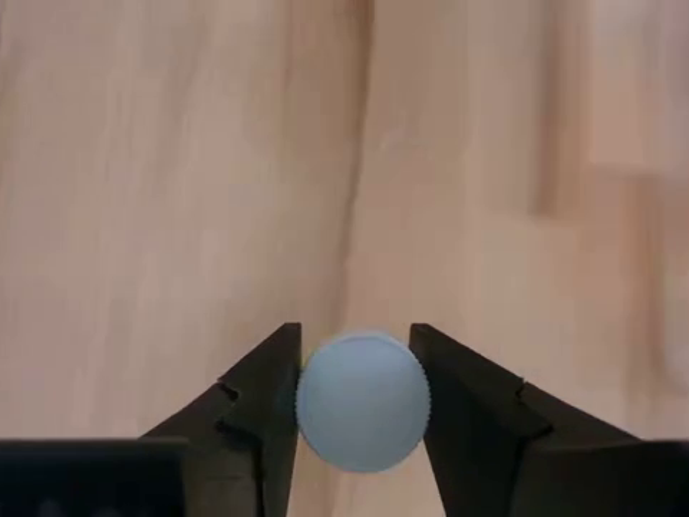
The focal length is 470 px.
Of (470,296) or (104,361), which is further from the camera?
(470,296)

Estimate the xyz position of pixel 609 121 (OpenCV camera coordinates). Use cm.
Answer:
(10.7, -5.6, 19.6)

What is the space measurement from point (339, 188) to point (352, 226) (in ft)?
0.048

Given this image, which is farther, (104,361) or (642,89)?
(642,89)

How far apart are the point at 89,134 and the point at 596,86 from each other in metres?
0.198

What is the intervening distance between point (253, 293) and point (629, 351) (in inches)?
5.70

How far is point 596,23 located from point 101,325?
0.747 feet

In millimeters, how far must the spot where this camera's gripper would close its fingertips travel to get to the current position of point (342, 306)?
57

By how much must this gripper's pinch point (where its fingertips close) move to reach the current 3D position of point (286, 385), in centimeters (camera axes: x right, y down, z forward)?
(-1.4, 0.2, -3.1)

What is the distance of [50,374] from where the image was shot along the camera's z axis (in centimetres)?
14.6

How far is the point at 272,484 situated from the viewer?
0.227 feet

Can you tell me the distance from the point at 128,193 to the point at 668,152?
0.213 meters

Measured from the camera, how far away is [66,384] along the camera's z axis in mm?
146

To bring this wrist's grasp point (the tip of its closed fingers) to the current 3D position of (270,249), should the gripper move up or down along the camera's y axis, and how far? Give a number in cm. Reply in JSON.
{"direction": "up", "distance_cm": 2.2}

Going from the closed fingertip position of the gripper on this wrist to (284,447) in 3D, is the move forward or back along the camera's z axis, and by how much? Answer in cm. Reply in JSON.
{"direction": "back", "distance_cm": 3.0}

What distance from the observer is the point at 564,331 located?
0.593ft

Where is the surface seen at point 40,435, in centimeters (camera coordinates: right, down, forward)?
(-9.8, 5.7, 14.3)

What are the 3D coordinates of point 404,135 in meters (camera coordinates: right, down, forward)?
(0.022, -0.047, 0.179)

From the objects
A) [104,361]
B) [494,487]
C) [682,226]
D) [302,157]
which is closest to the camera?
[494,487]

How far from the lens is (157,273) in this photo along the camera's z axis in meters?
0.156

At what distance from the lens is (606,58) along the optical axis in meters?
0.200

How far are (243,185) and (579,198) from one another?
131 millimetres

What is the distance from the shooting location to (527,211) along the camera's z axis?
184mm

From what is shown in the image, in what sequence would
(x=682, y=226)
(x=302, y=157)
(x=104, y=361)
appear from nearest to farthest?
(x=104, y=361), (x=302, y=157), (x=682, y=226)

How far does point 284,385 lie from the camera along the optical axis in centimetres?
7.7

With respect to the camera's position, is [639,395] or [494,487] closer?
[494,487]

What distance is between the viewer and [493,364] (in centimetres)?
8.4
